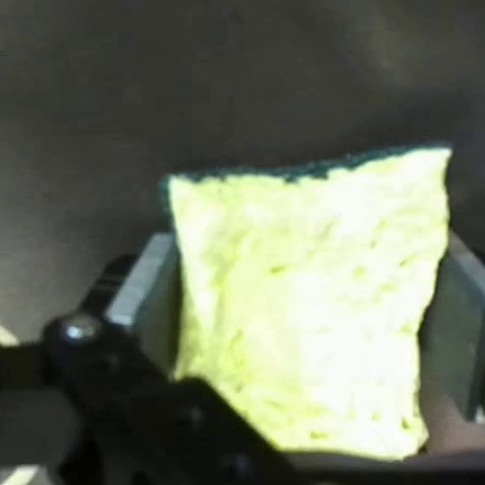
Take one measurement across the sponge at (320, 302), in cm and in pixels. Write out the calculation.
Physical size ≈ 4.6 cm
Opposite edges: (183, 302), (430, 302)
Apparent size = 430 - 183 = 247 px
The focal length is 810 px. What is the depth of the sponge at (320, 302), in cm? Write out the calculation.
Depth = focal length * physical size / apparent size = 810 * 4.6 / 247 = 15.1 cm
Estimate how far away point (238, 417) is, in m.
0.09
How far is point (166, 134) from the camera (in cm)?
15.4
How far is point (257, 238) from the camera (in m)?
0.15
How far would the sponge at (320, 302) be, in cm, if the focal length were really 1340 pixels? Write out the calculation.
Depth = focal length * physical size / apparent size = 1340 * 4.6 / 247 = 25.0 cm
